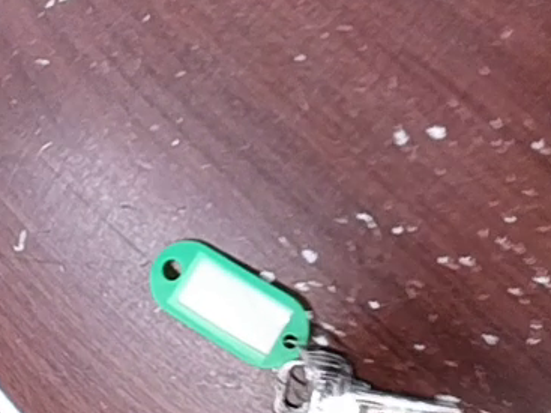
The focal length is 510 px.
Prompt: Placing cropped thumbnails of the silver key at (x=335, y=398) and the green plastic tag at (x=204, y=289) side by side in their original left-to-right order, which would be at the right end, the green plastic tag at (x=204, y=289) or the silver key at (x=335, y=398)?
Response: the silver key

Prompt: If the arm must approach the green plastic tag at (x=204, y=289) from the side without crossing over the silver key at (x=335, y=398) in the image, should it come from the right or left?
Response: left

